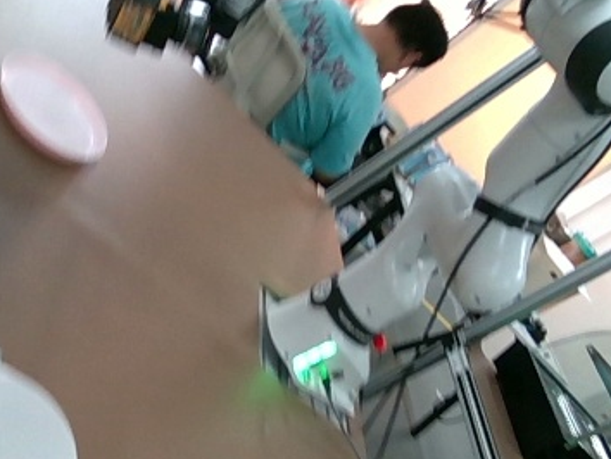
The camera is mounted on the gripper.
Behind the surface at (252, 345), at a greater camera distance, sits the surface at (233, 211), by 0.231 meters.
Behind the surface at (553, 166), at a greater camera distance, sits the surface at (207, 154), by 0.450 meters.
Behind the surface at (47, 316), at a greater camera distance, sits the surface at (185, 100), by 0.675 meters.
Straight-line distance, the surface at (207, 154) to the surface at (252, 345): 0.449 meters.
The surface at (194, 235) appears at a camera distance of 1.087 meters.
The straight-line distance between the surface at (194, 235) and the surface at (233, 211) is 0.190 meters.
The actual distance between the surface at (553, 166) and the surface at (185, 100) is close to 0.782 meters.
